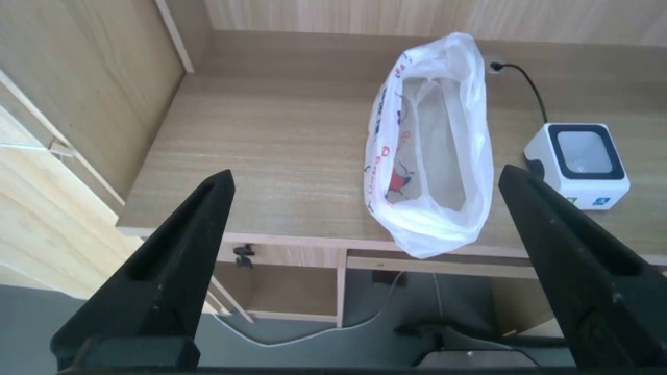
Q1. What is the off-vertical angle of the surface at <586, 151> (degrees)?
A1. 82 degrees

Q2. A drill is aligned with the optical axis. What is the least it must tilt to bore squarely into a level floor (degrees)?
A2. 35 degrees

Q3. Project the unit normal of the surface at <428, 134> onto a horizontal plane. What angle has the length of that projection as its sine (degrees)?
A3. 4 degrees

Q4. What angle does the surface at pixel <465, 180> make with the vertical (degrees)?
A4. 5 degrees

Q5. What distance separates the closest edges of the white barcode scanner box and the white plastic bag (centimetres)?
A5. 8.0 cm

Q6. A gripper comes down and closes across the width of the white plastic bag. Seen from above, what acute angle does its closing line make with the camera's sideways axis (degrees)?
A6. 8 degrees

